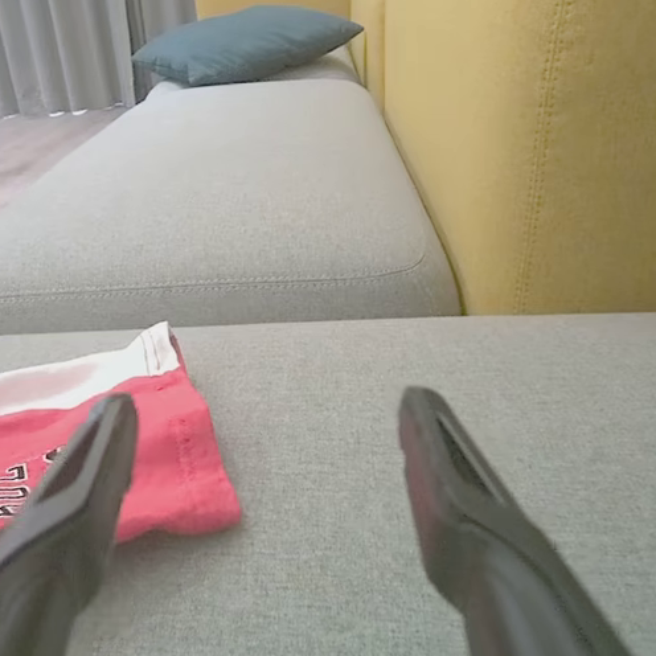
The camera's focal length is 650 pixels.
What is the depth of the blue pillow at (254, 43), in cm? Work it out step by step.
Real size ≈ 51.0 cm
Edges: (152, 70), (343, 20)
Size in the image = √((343 - 152)² + (70 - 20)²) = 197 px
Depth = focal length · real size / size in the image = 650 · 51.0 / 197 = 168.3 cm
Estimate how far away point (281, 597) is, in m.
0.231
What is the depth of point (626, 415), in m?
0.308
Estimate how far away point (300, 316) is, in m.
0.598
